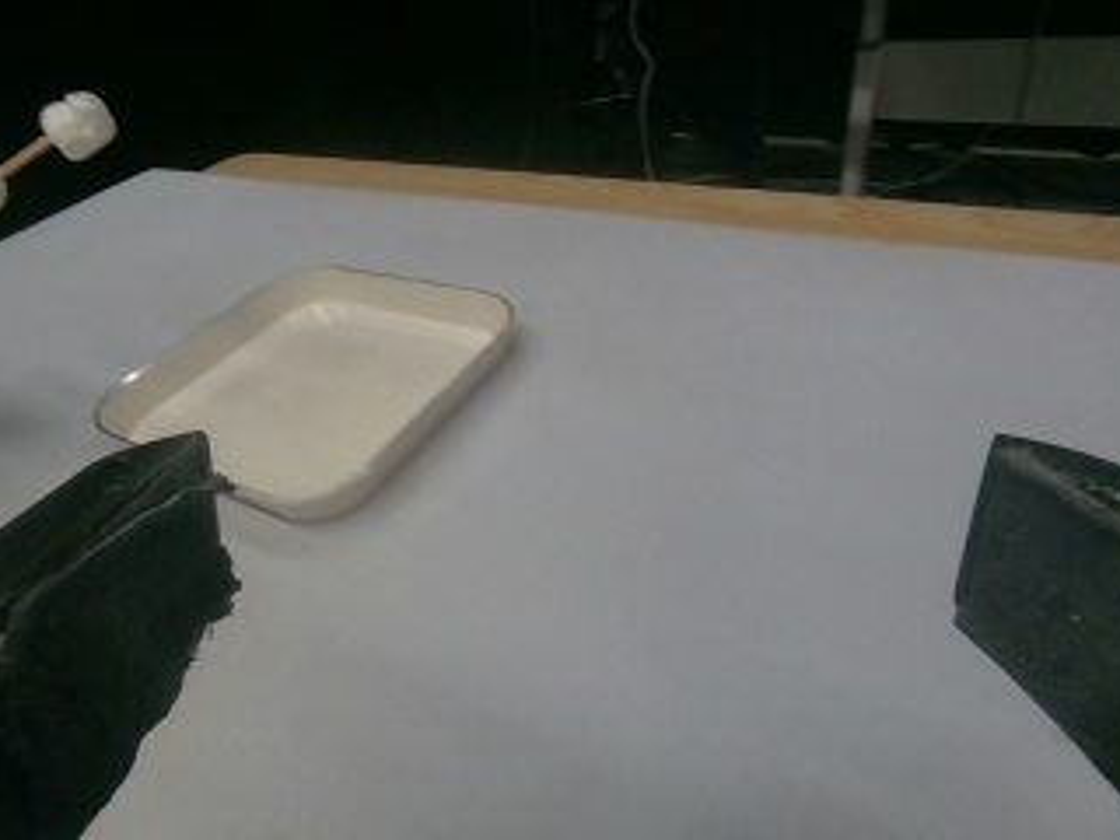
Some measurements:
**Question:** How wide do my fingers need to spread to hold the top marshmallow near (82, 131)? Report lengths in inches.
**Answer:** It measures about 0.9 inches.

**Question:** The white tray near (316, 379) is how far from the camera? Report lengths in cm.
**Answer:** It's 35.4 centimetres away.

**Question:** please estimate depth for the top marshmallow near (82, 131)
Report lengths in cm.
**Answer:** It's about 26.9 centimetres away.

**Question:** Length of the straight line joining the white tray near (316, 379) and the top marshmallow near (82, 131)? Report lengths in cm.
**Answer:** I'd say 13.5 centimetres.

